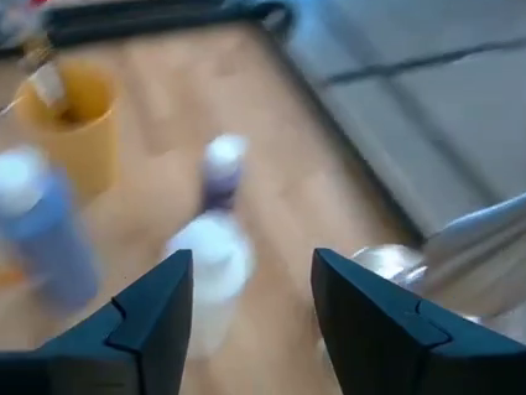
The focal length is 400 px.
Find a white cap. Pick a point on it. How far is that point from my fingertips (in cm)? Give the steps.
Where the fingertips would meet: at (262, 270), depth ~ 10.9 cm
White cap: at (11, 177), depth ~ 21.1 cm
Forward = object depth - fingertip depth = 21.1 - 10.9 = 10.2 cm
Right of the fingertips ~ -12.2 cm
Down from the fingertips ~ -3.1 cm
Straight-line distance = sqrt(forward**2 + right**2 + down**2) = sqrt(10.2**2 + (-12.2)**2 + (-3.1)**2) = 16.2 cm
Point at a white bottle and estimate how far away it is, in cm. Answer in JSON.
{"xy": [213, 235], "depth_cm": 20.4}
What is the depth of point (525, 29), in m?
2.298
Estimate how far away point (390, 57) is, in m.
2.021
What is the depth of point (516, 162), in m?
1.690
